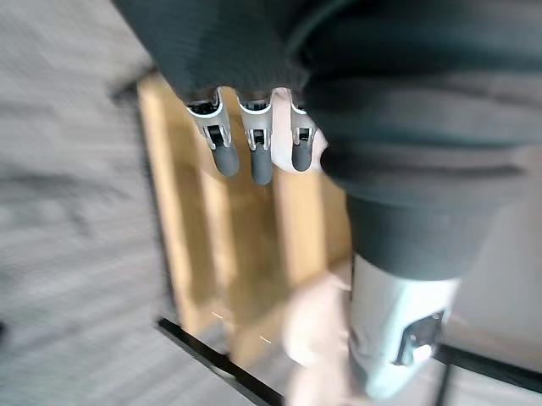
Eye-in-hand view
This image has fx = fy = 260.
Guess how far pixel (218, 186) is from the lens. The depth is 17.7 in.
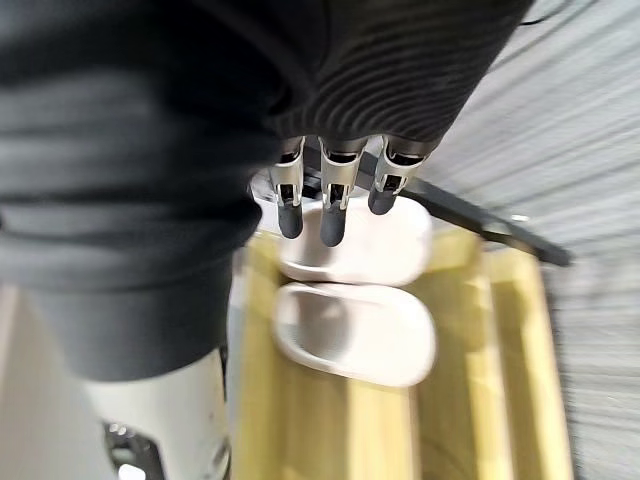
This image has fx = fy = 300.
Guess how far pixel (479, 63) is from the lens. The depth is 2.3 in.
